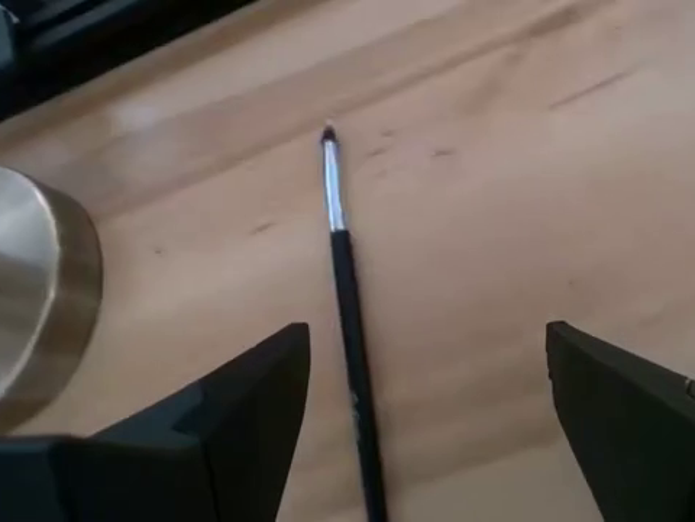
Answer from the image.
depth of pixel (307,406):
0.134 m
depth reading for pixel (682,387):
0.068 m
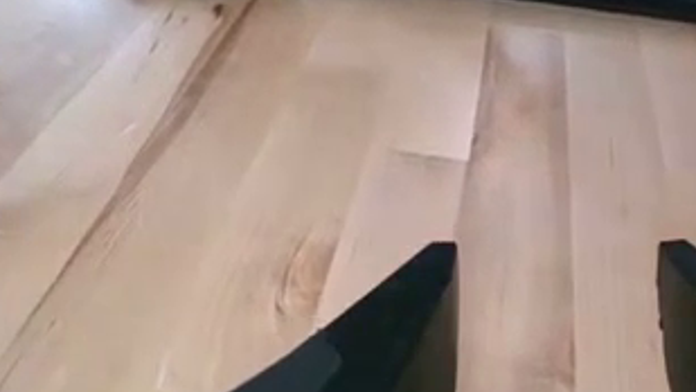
depth of pixel (694,284):
0.083 m
depth reading for pixel (300,248):
0.293 m
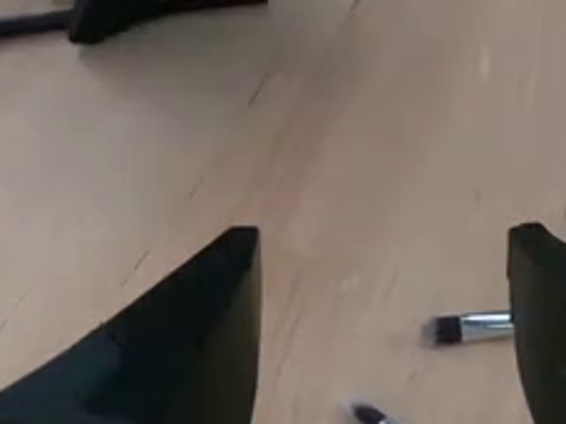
depth of pixel (189,271):
0.091 m
depth reading for pixel (517,83):
0.244 m
